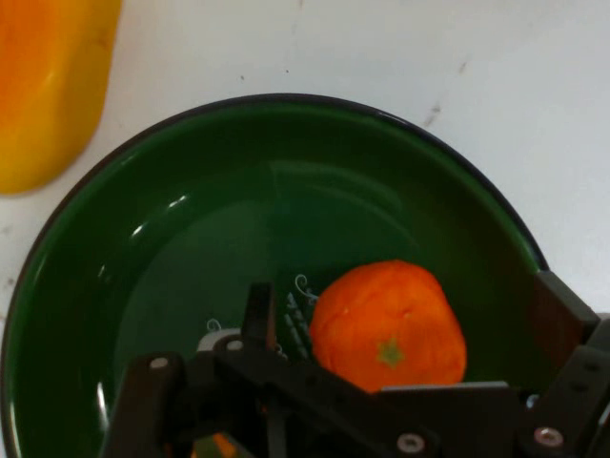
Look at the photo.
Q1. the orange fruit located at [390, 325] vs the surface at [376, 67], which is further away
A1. the surface at [376, 67]

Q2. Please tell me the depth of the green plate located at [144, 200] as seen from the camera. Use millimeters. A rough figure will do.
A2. 245 millimetres

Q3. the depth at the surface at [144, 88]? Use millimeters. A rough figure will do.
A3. 263 millimetres

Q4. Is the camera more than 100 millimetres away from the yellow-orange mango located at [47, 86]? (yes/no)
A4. yes

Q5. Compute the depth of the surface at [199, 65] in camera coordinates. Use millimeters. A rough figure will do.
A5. 262 millimetres

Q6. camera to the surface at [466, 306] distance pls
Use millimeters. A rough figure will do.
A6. 238 millimetres

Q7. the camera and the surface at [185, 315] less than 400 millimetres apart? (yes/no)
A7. yes

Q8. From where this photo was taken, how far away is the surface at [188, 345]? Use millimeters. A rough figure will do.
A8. 245 millimetres

